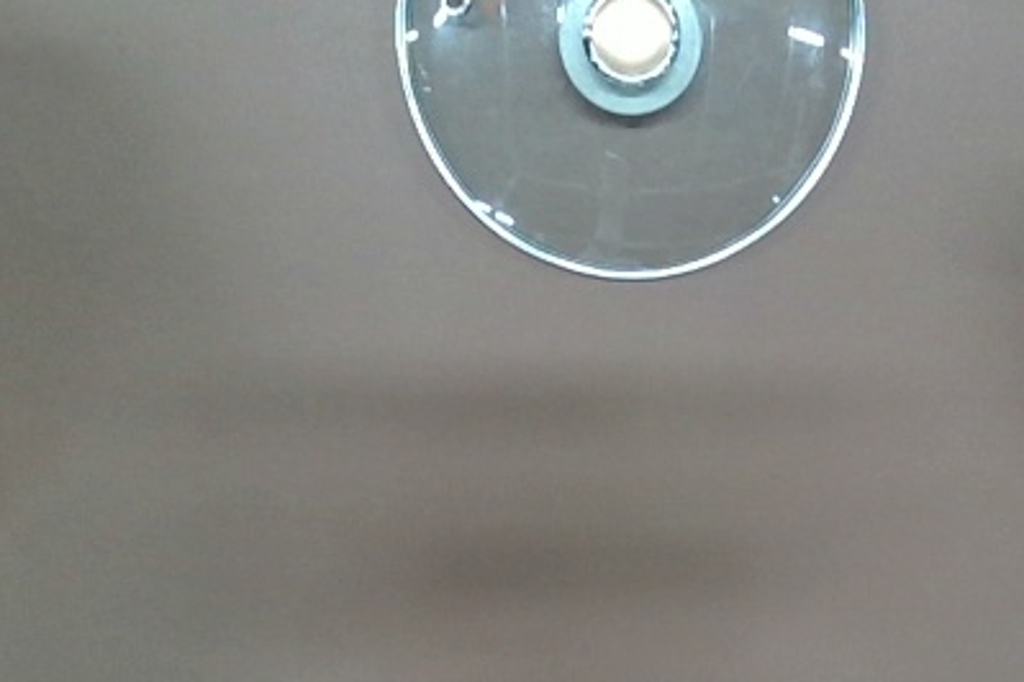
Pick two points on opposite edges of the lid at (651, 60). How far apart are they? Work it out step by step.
Actual size ≈ 23.6 cm
Opposite edges: (401, 60), (861, 60)
Apparent size = 861 - 401 = 460 px
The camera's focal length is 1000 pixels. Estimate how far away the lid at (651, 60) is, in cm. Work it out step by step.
Depth = focal length * actual size / apparent size = 1000 * 23.6 / 460 = 51.3 cm
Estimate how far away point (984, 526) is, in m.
0.589
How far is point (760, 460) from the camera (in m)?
0.572
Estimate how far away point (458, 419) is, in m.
0.556
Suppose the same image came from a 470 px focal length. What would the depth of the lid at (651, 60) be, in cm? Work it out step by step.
Depth = focal length * actual size / apparent size = 470 * 23.6 / 460 = 24.1 cm
